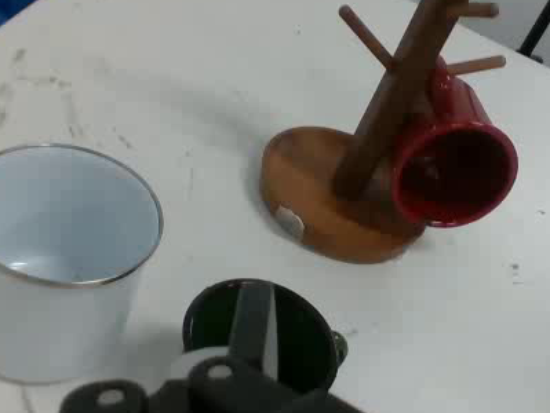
26 cm — is the surface at (237, 276) closer than that to the camera? True or false? -> False.
Please report the distance between the lens and the surface at (321, 192). -> Roughly 67.8 cm from the viewpoint.
So how far away from us is the surface at (32, 321) in this picture? -> Its depth is about 44.1 cm.
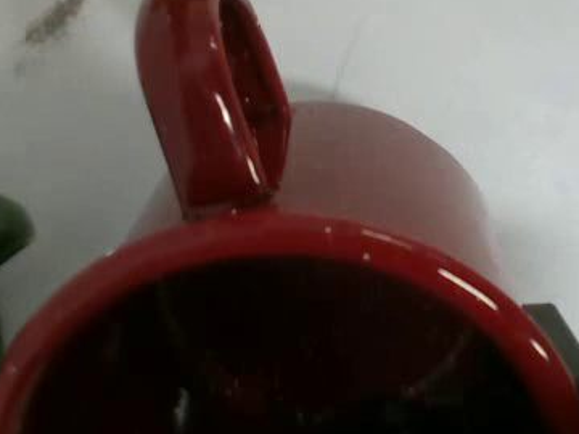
13 cm — is the surface at (565, 28) closer than that to the camera? True or false? -> False.
Please report the distance between the lens and the surface at (127, 184). -> Roughly 26.1 cm from the viewpoint.
So how far away from us is the surface at (512, 74) in this picture? -> Its depth is about 25.3 cm.
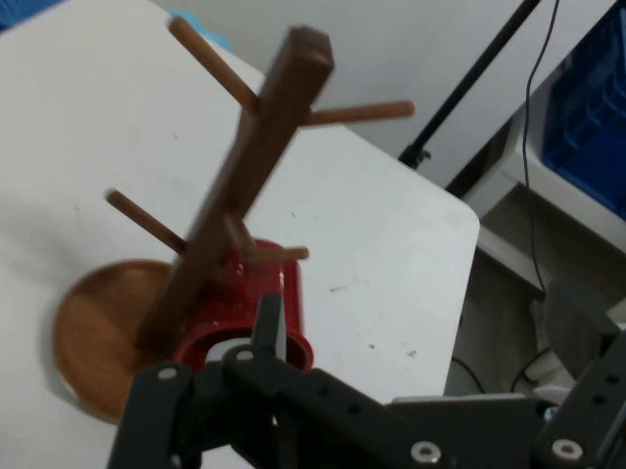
100 cm — is the surface at (114, 124) closer than that to the camera? True or false? -> True.
Please report the distance between the lens and the surface at (306, 184). -> Roughly 70.2 cm from the viewpoint.
So how far away from us is the surface at (317, 273) in this picture? -> Its depth is about 62.6 cm.
